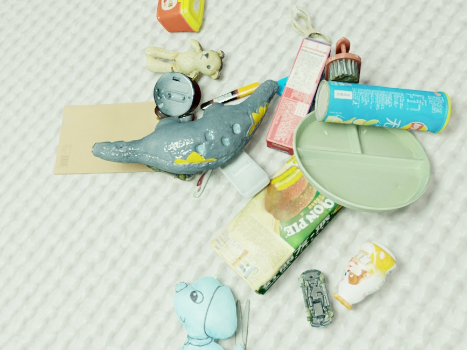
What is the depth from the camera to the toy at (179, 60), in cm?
97.4
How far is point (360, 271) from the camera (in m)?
0.736
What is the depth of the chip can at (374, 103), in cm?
82.5
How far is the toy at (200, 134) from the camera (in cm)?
86.6
